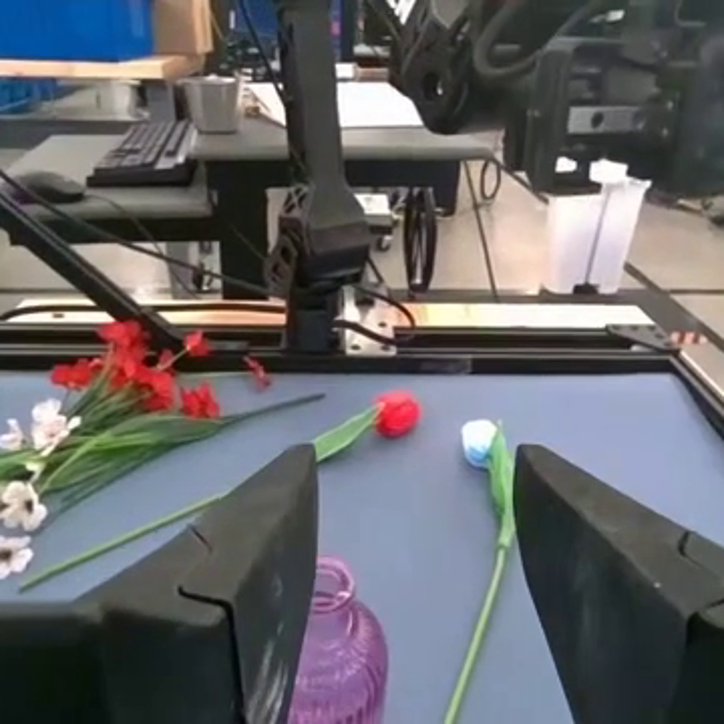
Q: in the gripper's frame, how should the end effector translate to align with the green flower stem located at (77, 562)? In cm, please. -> 19.4 left; 21.4 down
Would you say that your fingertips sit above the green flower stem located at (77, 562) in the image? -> yes
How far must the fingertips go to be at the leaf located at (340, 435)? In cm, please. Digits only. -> 41.8
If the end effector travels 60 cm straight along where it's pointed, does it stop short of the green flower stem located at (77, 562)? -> no
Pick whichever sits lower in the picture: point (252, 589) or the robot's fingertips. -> point (252, 589)
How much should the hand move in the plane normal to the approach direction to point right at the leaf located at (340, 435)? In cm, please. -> 2.4 left; 18.2 down
